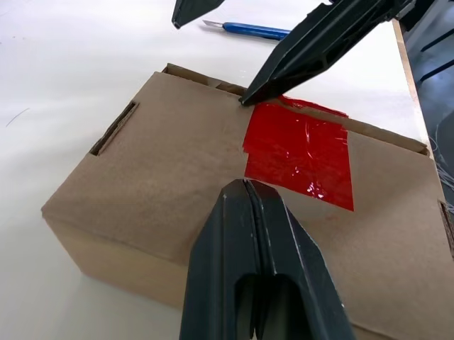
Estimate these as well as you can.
(1) To make 'the tape is ___ the camera than the blue cutter' false, which would you put in the blank, closer to or farther from?
Solution: Farther from
(2) If a gradient fades the image to black at its bottom edge, which of the tape or the blue cutter would be dimmed more?
Solution: The tape
(3) Rotate this image 180 degrees: would the tape then appear lower than the blue cutter?
Solution: No
